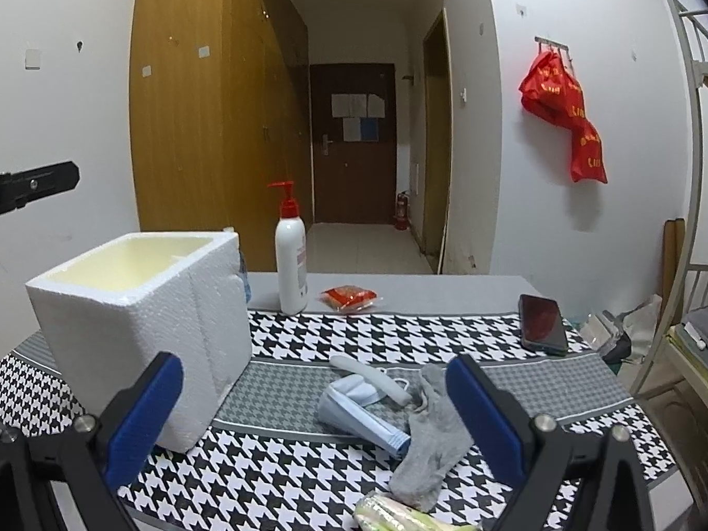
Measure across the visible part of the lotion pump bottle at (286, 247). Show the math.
True size ~ 4.7 cm
Endpoints: (275, 248), (306, 246)
Size in the image = sqrt((306 - 275)**2 + (248 - 246)**2) = 31 px
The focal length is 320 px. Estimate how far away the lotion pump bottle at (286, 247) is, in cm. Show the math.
Distance from the camera = focal length * true size / size in the image = 320 * 4.7 / 31 = 48.5 cm
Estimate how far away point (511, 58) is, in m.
0.96
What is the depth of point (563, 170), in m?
1.08
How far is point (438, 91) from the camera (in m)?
2.30
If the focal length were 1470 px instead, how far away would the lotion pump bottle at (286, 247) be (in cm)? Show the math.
Distance from the camera = focal length * true size / size in the image = 1470 * 4.7 / 31 = 222.9 cm
